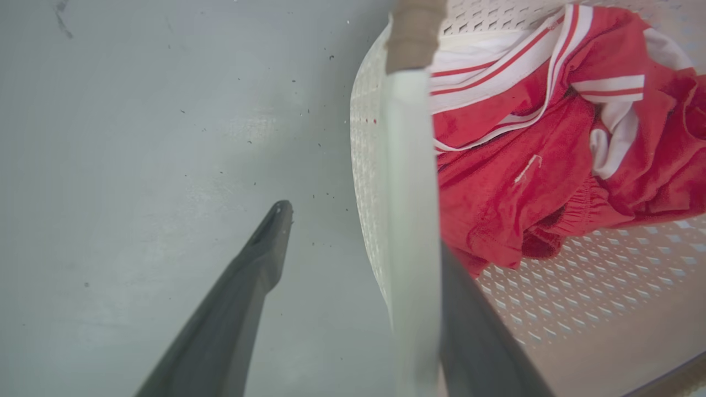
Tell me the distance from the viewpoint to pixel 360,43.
Roughly 210 mm.
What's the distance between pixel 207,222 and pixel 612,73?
Roughly 331 mm.
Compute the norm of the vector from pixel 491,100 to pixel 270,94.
Roughly 180 mm.
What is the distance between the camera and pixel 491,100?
Roughly 218 mm.
